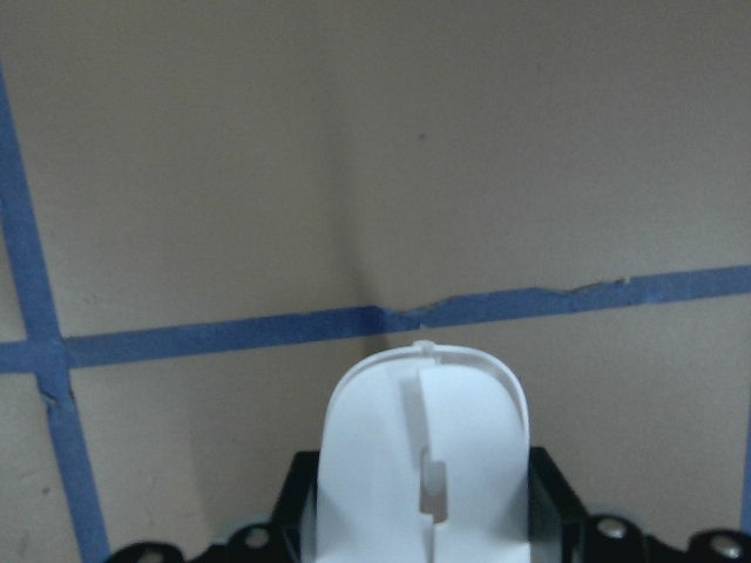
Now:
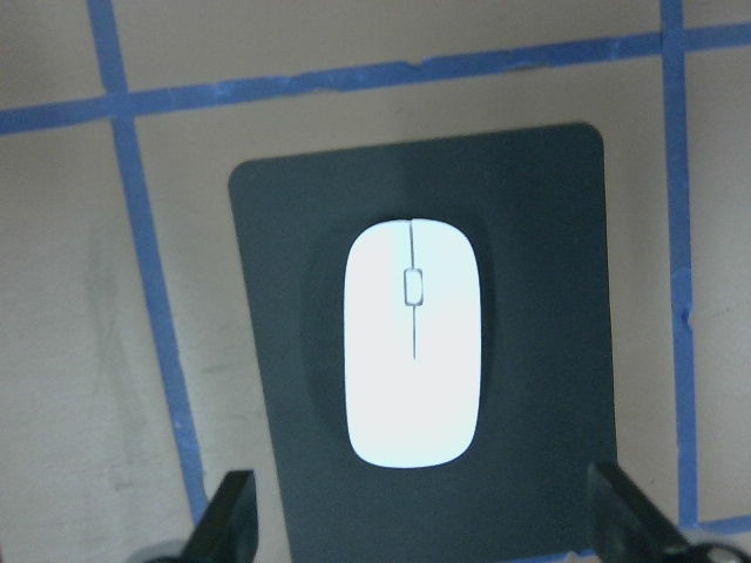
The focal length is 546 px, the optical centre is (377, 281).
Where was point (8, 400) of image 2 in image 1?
out of view
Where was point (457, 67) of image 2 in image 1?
out of view
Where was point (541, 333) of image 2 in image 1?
out of view
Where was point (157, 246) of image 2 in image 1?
out of view
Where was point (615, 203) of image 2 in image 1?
out of view
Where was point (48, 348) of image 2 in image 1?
out of view
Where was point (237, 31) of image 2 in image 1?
out of view
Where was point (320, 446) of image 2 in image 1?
out of view
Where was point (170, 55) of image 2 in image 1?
out of view
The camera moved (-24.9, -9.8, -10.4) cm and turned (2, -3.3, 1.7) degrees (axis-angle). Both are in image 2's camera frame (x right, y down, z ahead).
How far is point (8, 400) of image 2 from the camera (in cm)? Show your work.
Match in image 1: out of view, so can't triangulate
Depth ≈ 24.7 cm
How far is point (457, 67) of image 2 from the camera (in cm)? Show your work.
Match in image 1: out of view, so can't triangulate
Depth ≈ 23.2 cm
